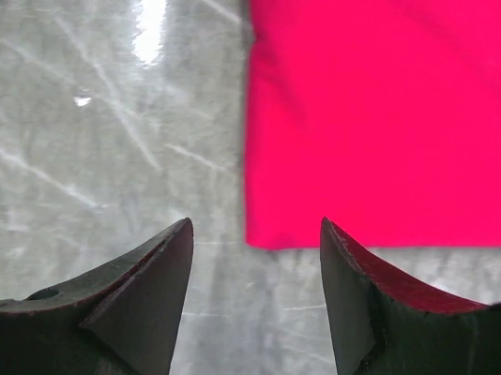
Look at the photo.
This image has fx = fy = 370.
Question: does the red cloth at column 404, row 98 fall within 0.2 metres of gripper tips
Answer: Yep.

